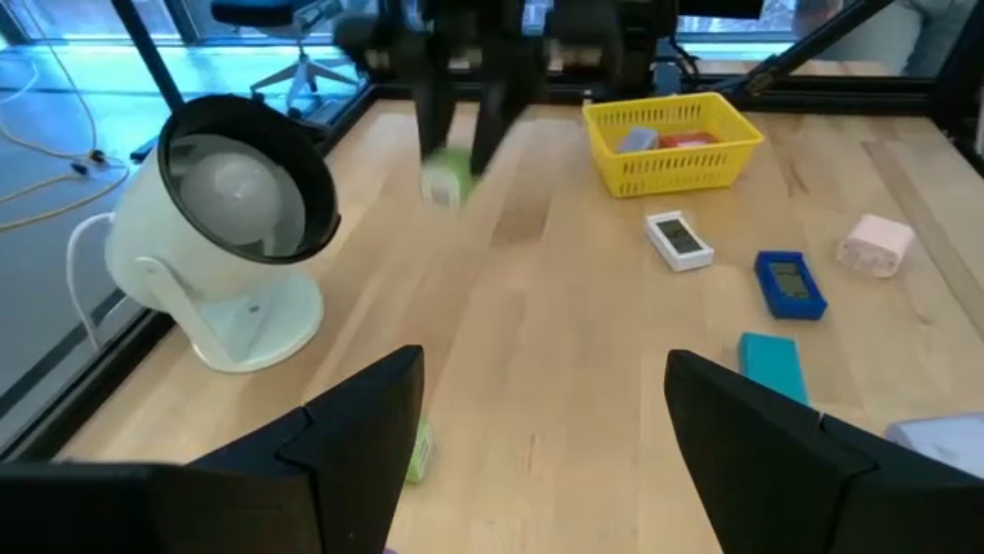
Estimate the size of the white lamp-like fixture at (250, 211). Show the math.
Actual size ≈ 15.4 cm
Endpoints: (180, 327), (300, 130)
Size in pixels = √((300 − 180)² + (327 − 130)²) = 231 px
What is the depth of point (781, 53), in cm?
58.4
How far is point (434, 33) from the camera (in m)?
0.316
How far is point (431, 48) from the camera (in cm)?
31.8
